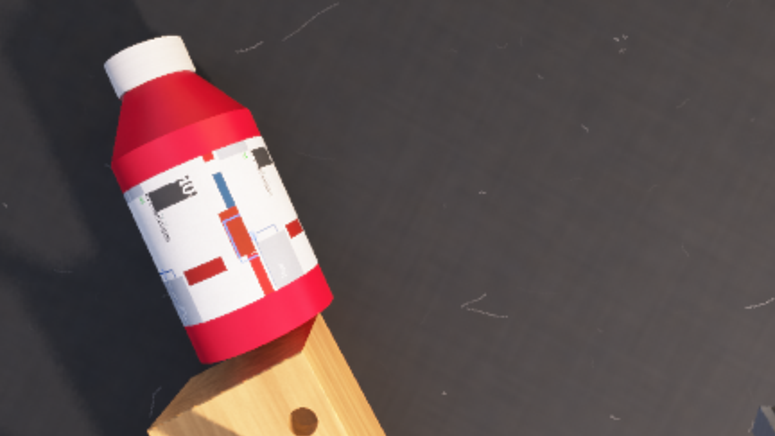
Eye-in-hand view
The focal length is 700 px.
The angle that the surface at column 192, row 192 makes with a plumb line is 83 degrees.
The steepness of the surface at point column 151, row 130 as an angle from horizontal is 32 degrees.
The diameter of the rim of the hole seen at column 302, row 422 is 0.011 m.
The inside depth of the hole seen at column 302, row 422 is 0.010 m.
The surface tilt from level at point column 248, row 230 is 32 degrees.
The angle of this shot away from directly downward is 7 degrees.
